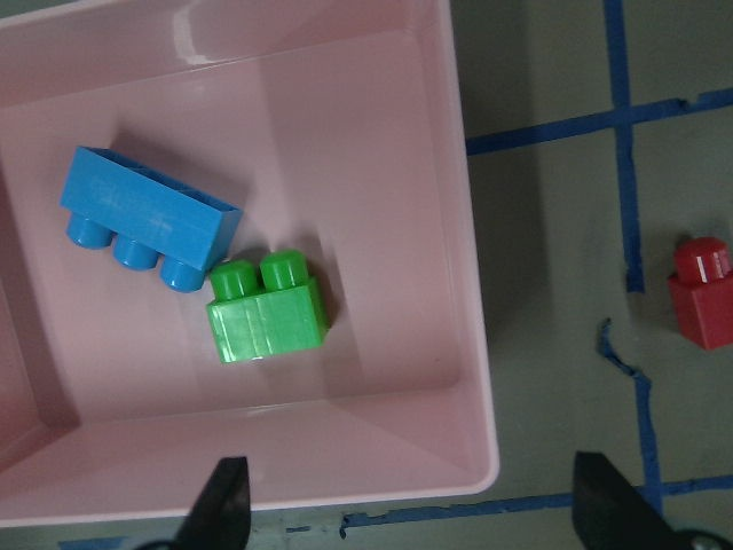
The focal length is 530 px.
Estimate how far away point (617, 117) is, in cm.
30.5
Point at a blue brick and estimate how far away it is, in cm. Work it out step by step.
Pixel: (112, 195)
Edges: (65, 184), (223, 256)
Size in pixels = sqrt((223 - 65)^2 + (256 - 184)^2) = 174 px
Real size ≈ 9.7 cm
Depth = focal length * real size / size in pixels = 530 * 9.7 / 174 = 29.5 cm
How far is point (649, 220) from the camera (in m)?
0.315
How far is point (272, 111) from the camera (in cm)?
32.1
